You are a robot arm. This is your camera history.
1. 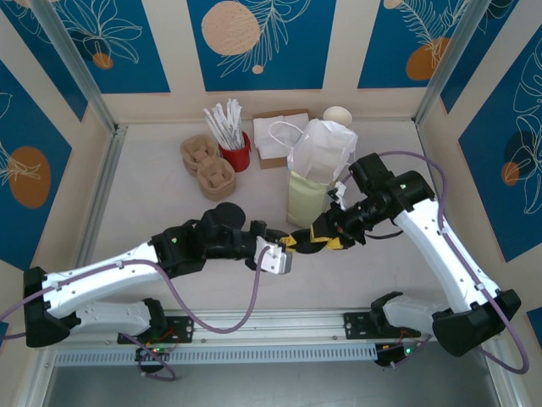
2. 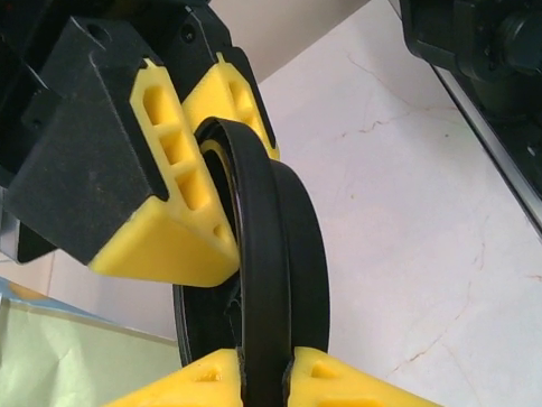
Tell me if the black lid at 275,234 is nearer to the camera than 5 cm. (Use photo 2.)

no

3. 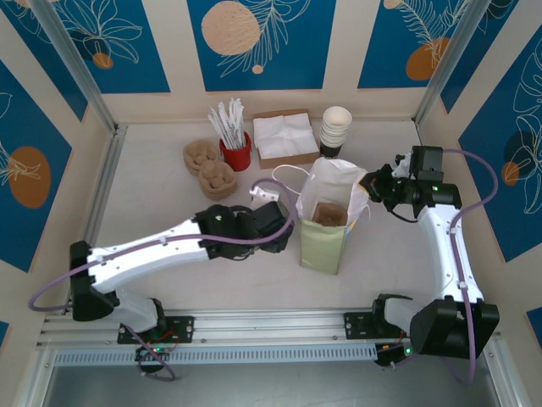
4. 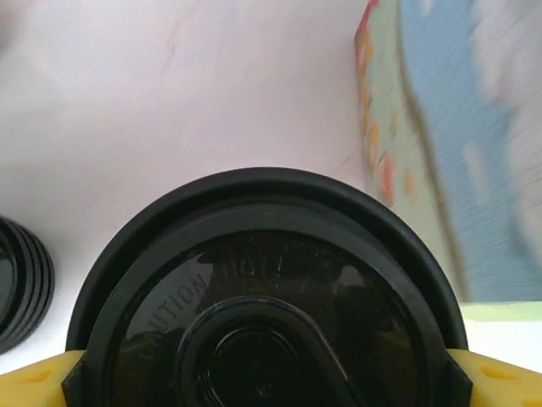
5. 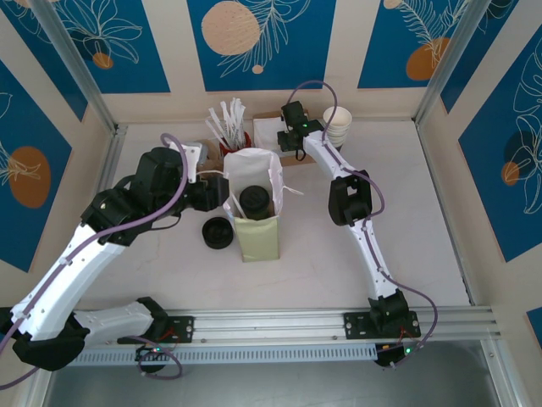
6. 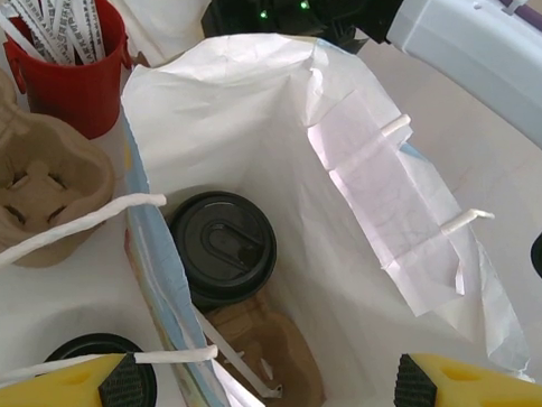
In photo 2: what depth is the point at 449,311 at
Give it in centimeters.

The depth is 34.3 cm.

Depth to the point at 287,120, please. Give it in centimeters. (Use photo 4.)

33.2 cm or so.

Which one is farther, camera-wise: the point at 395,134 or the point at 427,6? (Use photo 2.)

The point at 395,134, I'd say.

